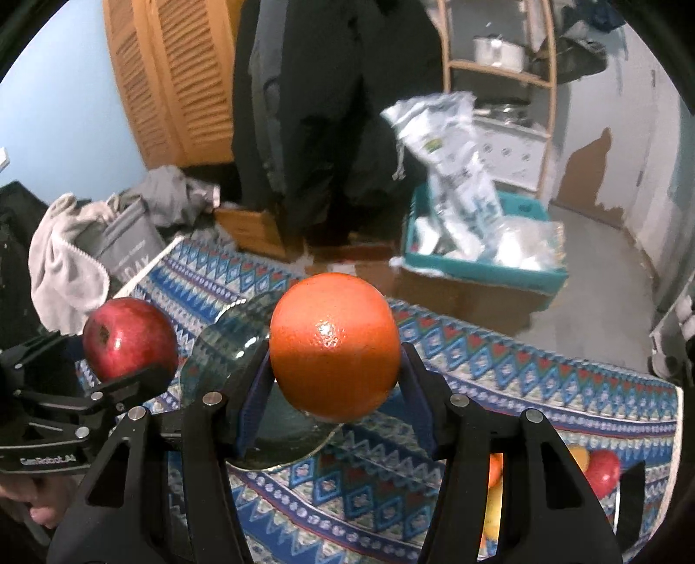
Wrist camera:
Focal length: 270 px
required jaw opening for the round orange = 5.0 cm
